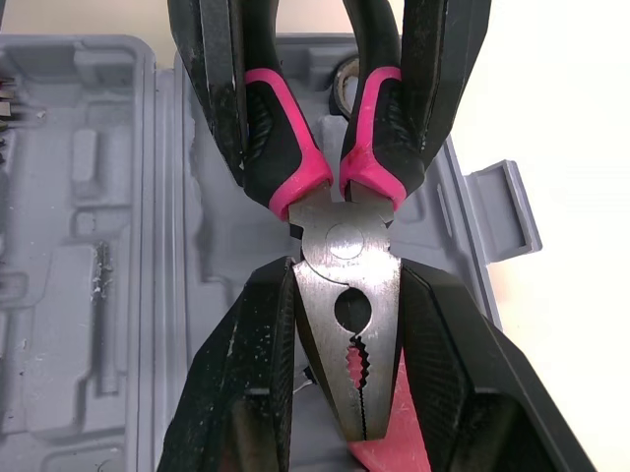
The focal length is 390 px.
Please tell me the depth of point column 584, row 292 as seen from the camera. Answer: 18 cm.
What's the depth to point column 62, row 394? Answer: 13 cm.
What's the camera depth reading for point column 366, row 306? Answer: 8 cm.
Is point column 94, row 111 set back farther from the camera than point column 237, row 163? Reply YES or NO. Answer: YES.
In this picture, how far from the camera is point column 172, row 153? Answer: 16 cm.
